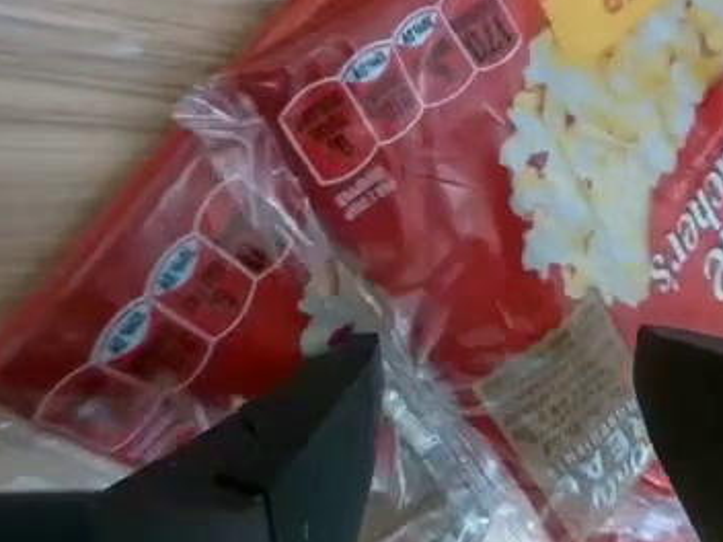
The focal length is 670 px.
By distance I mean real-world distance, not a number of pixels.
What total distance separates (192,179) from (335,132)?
0.069ft

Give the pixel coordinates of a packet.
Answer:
(645,157)

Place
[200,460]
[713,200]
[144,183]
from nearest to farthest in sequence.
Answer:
[200,460] → [144,183] → [713,200]

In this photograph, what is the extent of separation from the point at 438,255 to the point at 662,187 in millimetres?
52

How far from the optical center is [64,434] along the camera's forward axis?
0.102 m

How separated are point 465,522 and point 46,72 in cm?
9.9

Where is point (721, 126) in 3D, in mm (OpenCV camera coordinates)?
(75, -30, 130)

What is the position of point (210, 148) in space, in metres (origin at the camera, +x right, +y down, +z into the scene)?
(-0.021, -0.017, 0.095)

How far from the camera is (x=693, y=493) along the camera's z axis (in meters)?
0.079

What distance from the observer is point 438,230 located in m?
0.106

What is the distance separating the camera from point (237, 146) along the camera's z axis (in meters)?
0.096

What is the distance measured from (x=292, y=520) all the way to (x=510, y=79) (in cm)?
7.7

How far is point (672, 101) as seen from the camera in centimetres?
12.4

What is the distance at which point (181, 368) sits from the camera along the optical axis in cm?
10.0

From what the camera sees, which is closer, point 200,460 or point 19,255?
point 200,460

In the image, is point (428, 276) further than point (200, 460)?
Yes

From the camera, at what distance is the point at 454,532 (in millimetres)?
120

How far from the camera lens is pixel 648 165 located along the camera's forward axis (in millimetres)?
123
